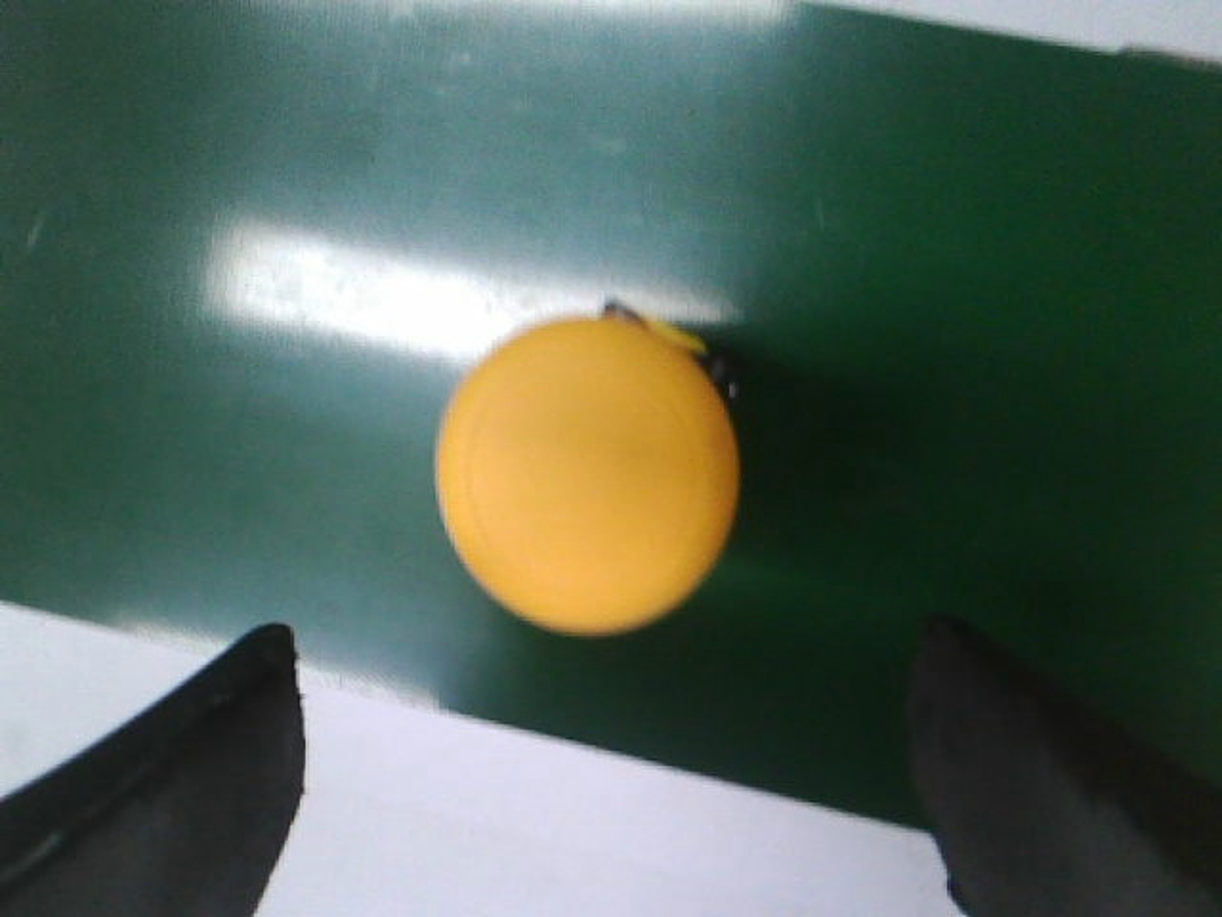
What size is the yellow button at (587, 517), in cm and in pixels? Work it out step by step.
Real size ≈ 4.1 cm
Edges: (587, 319), (587, 633)
Size in pixels = 633 - 319 = 314 px
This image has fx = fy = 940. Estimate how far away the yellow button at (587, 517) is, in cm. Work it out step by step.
Distance from the camera = focal length · real size / size in pixels = 940 · 4.1 / 314 = 12.3 cm
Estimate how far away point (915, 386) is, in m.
0.183
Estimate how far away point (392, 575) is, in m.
0.197
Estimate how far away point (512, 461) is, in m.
0.120
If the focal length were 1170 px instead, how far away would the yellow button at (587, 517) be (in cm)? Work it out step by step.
Distance from the camera = focal length · real size / size in pixels = 1170 · 4.1 / 314 = 15.3 cm
